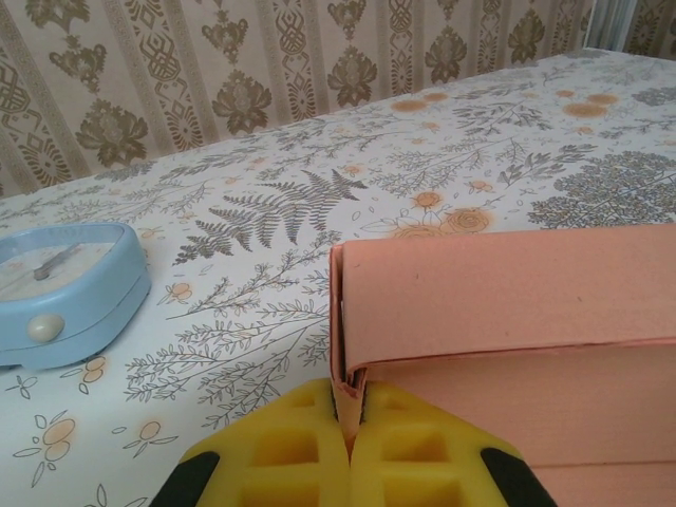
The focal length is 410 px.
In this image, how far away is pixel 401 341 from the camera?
72 millimetres

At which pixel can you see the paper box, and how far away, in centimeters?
(507,306), 7.6 centimeters

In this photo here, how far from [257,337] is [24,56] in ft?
1.190

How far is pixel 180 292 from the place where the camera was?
0.252 m

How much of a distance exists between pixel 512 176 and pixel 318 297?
191 millimetres

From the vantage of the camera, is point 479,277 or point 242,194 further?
point 242,194

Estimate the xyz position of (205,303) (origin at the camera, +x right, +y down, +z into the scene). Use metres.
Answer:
(-0.080, 0.029, 0.241)

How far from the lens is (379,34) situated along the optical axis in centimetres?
49.7

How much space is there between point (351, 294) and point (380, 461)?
3.2cm

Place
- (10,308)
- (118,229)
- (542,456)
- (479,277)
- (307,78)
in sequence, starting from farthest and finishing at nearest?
1. (307,78)
2. (118,229)
3. (10,308)
4. (542,456)
5. (479,277)

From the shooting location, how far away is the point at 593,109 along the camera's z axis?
415 mm

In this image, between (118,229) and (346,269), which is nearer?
(346,269)

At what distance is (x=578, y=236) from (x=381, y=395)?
0.055 metres

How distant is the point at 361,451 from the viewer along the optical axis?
63 millimetres

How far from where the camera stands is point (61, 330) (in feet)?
0.615

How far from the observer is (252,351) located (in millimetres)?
209

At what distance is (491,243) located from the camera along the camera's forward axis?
9.0 centimetres

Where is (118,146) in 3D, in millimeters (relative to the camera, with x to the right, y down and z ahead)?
(-239, -116, 439)
